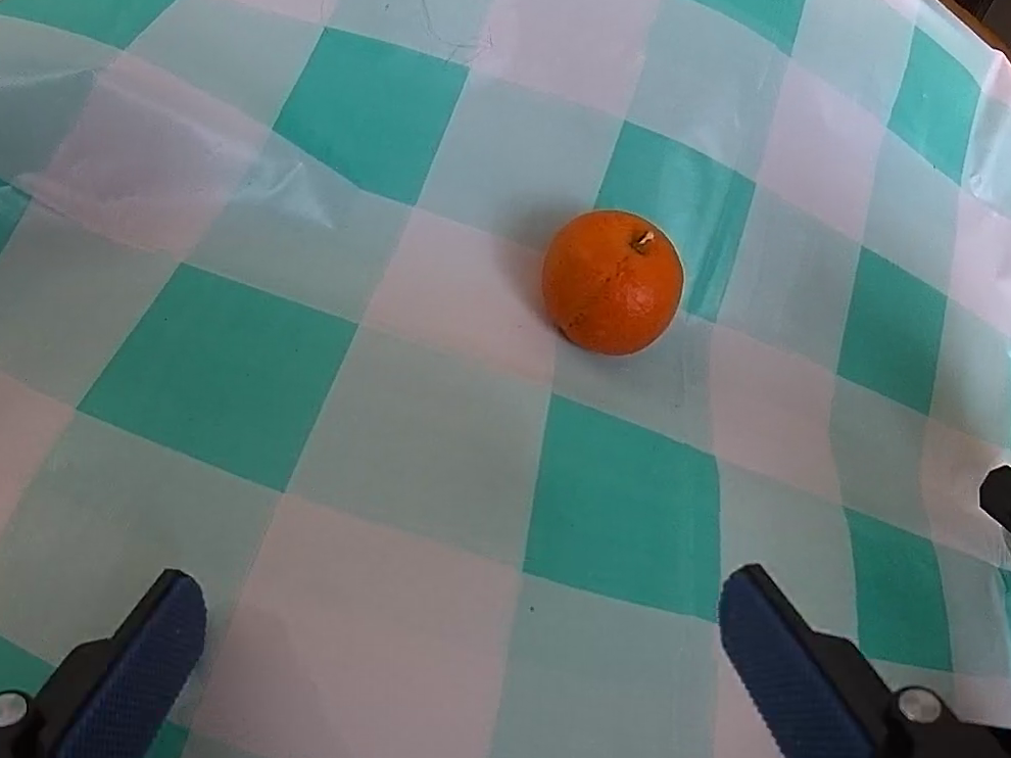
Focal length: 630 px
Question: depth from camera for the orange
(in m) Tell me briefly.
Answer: Depth: 0.174 meters.

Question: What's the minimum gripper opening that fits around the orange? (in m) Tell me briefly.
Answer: Approximately 0.043 meters.

